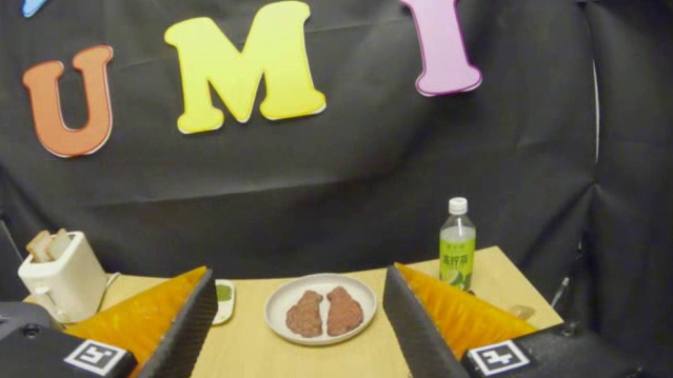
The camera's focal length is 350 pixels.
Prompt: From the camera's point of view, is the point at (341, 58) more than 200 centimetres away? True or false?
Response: false

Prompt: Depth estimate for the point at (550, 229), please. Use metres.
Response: roughly 0.835 metres

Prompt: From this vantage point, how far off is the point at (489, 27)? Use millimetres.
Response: roughly 672 millimetres

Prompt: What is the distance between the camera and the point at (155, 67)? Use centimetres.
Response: roughly 65.4 centimetres

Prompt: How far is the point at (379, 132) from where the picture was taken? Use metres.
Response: roughly 0.738 metres

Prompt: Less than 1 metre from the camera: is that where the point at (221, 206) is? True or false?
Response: true

